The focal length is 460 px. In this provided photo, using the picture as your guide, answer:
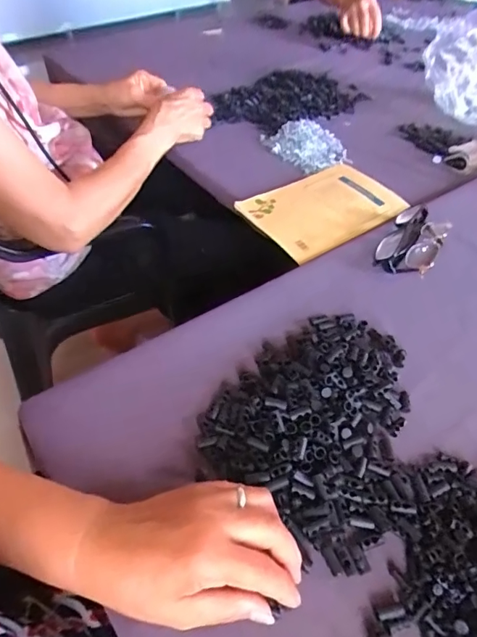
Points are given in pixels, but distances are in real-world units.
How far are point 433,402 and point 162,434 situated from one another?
24.4 cm

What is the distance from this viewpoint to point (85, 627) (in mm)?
339

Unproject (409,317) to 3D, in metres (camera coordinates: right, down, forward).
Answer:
(0.181, -0.001, 0.481)

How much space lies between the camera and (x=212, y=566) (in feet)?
0.86

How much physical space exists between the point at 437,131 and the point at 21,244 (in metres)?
0.73

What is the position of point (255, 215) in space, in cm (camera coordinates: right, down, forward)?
(2.3, -13.9, 61.2)

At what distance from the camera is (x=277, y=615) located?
0.969 feet

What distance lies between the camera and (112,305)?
0.79 metres

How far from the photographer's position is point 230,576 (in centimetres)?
26.5

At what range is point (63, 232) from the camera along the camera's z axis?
54.2 centimetres

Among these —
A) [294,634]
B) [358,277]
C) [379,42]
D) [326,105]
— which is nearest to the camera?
[294,634]

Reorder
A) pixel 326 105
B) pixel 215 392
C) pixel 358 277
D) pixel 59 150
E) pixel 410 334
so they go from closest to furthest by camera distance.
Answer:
pixel 215 392 → pixel 410 334 → pixel 358 277 → pixel 59 150 → pixel 326 105

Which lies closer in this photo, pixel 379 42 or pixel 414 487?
pixel 414 487

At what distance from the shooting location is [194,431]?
0.38 m

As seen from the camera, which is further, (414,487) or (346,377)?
(346,377)

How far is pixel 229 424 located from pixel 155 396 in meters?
0.07

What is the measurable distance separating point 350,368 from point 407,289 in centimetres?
15.4

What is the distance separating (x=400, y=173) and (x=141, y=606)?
733 millimetres

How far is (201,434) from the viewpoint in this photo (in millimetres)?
376

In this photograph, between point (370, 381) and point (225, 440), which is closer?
point (225, 440)

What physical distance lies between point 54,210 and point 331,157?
1.483ft

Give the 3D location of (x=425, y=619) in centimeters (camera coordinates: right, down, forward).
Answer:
(12.3, 19.7, 29.8)

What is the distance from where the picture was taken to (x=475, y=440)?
0.39 meters
